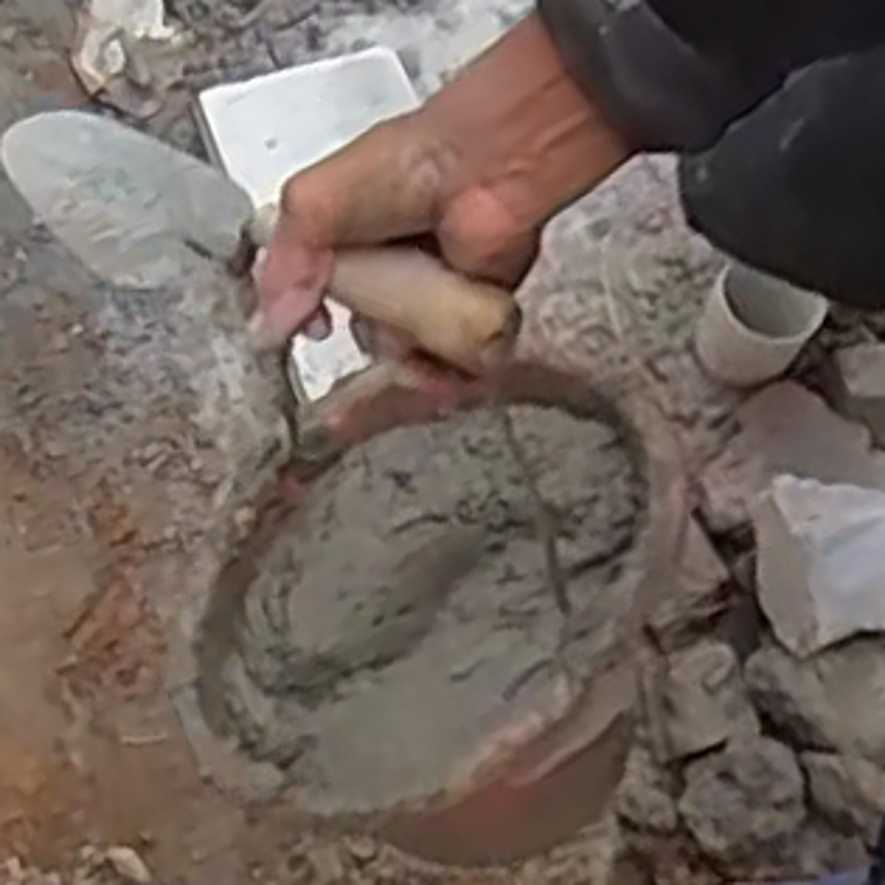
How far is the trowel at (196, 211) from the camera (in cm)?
70.1
